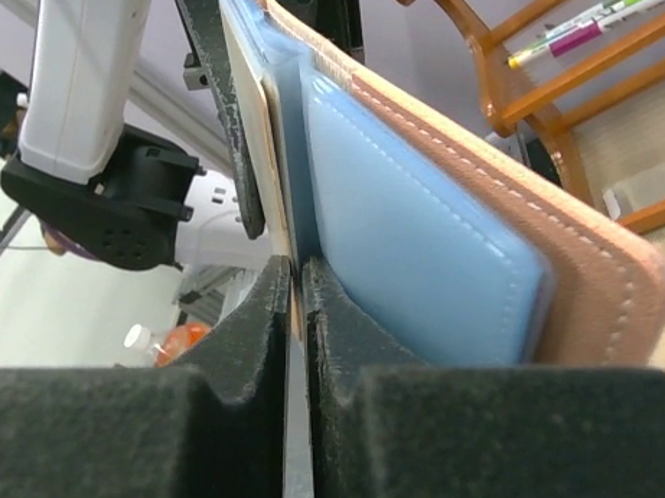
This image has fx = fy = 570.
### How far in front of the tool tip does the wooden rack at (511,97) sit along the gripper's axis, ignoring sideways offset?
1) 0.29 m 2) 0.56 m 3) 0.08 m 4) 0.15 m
1

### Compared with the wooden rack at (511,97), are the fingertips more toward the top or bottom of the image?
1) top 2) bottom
2

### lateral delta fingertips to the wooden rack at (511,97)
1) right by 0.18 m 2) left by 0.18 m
1

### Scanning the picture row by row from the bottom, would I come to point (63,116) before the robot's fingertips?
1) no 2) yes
1

